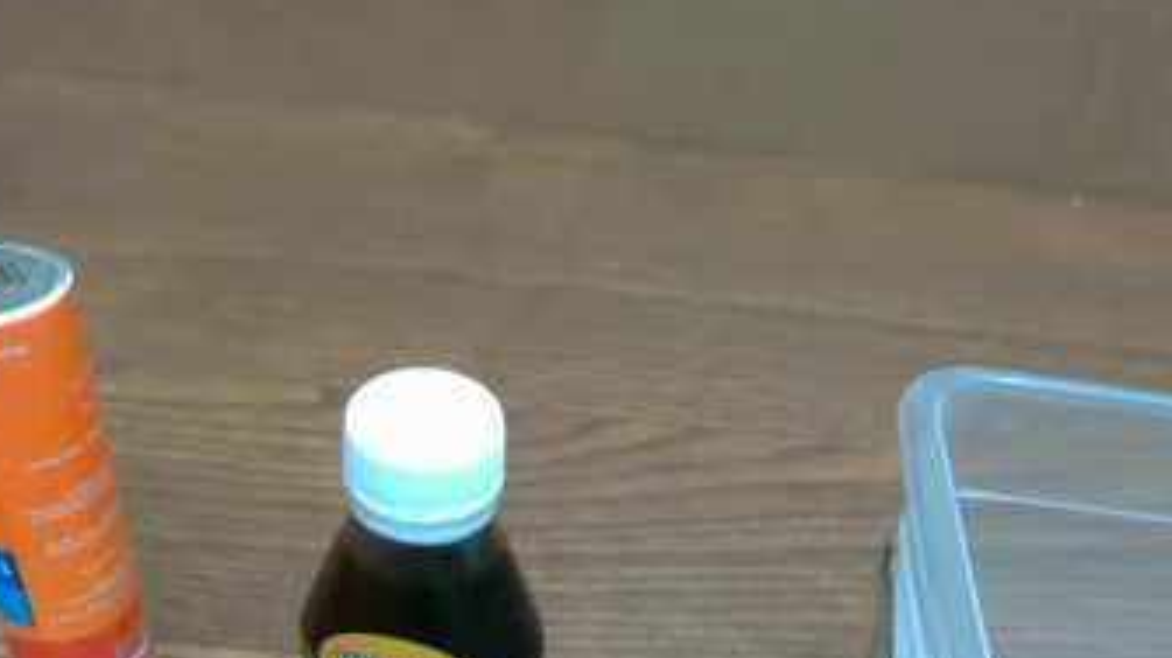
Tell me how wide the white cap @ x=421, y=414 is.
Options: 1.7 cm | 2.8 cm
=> 2.8 cm
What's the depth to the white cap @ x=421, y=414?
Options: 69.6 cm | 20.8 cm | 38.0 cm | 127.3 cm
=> 20.8 cm
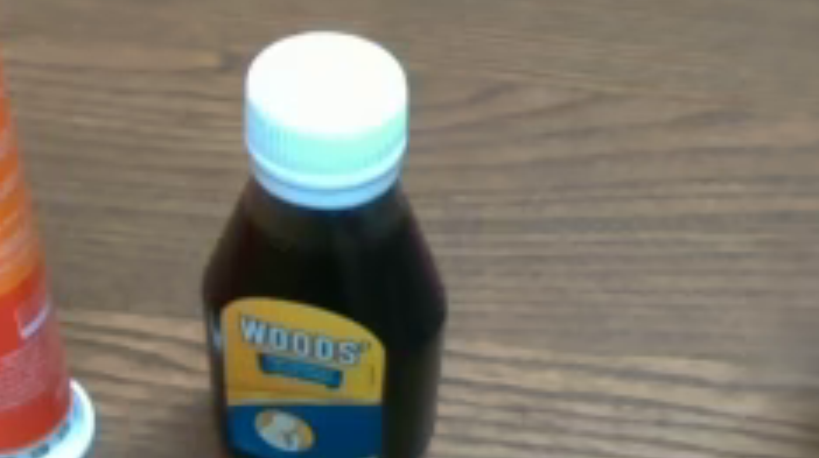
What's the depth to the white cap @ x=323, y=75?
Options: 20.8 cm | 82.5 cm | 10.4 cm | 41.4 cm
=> 20.8 cm
